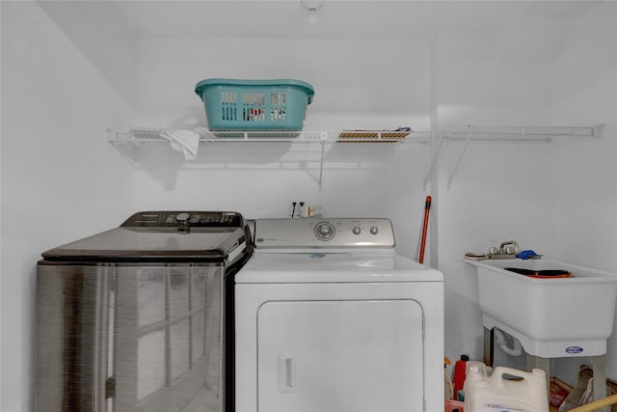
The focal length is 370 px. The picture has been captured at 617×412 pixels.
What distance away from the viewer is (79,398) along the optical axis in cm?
141

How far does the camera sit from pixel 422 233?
2453mm

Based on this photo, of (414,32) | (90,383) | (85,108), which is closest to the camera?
(90,383)

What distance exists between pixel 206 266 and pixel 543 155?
7.71 feet

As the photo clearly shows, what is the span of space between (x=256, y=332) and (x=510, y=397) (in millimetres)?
1256

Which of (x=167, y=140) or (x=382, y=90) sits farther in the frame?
(x=382, y=90)

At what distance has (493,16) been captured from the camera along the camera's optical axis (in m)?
2.28

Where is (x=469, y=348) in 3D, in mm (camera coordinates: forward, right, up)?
(2432, 1073, -948)

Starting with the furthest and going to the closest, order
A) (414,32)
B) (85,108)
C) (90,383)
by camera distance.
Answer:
(414,32) → (85,108) → (90,383)

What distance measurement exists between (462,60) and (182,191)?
2085 mm

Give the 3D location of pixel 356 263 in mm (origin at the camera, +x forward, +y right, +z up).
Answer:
(1749, 228, -276)

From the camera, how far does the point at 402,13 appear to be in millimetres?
2221

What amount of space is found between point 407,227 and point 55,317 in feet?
6.67

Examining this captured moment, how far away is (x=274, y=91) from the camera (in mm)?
2006

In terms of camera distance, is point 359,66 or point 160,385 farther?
point 359,66

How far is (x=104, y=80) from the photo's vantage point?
204 cm

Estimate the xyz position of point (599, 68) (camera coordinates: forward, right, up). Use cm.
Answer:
(212, 169, 80)

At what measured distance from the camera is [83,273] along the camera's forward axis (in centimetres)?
141

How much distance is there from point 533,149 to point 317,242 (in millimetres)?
1673

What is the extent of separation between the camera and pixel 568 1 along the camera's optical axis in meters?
2.12

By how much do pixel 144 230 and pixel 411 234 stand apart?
66.9 inches

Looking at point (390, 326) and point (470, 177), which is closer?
point (390, 326)

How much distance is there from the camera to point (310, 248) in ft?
6.64
